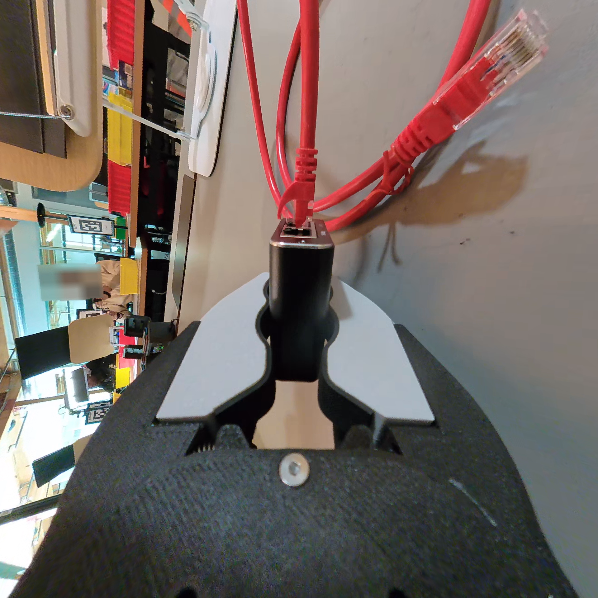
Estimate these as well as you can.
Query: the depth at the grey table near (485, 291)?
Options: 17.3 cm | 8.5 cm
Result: 8.5 cm
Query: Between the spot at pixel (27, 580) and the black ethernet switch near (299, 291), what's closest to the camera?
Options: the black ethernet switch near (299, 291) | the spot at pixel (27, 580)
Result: the spot at pixel (27, 580)
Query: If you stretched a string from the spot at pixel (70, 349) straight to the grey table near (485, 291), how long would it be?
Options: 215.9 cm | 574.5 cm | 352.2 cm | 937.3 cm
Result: 215.9 cm
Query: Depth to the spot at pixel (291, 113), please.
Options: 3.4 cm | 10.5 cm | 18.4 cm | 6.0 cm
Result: 18.4 cm
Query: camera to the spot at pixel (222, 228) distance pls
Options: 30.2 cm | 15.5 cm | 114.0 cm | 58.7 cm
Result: 30.2 cm
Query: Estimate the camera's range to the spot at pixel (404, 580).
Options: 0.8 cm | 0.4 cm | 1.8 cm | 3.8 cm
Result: 3.8 cm
